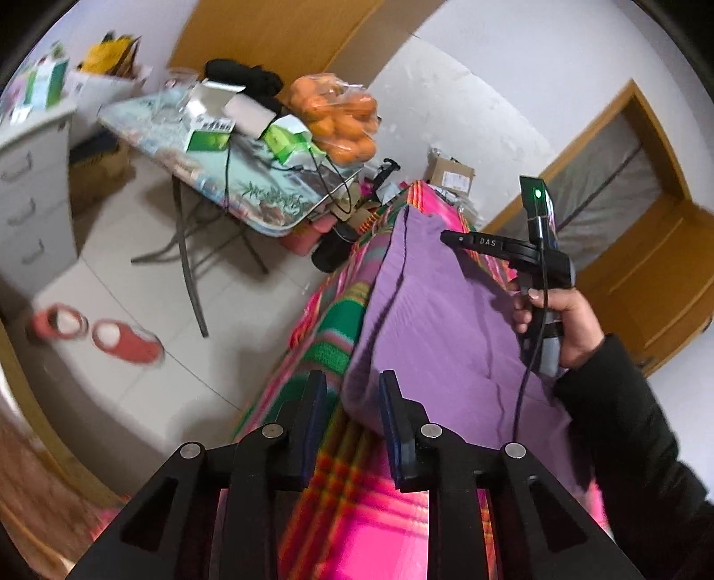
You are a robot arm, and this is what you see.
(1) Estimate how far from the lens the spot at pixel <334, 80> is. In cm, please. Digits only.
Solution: 56.3
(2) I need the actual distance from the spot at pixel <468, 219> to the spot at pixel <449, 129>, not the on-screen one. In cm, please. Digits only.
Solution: 48.9
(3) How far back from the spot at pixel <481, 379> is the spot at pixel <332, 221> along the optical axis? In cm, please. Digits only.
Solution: 98.3
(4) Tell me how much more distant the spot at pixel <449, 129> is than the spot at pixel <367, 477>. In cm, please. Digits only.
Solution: 98.0
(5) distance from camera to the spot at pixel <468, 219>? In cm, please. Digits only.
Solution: 115.5
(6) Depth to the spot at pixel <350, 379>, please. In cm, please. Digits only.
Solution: 15.4
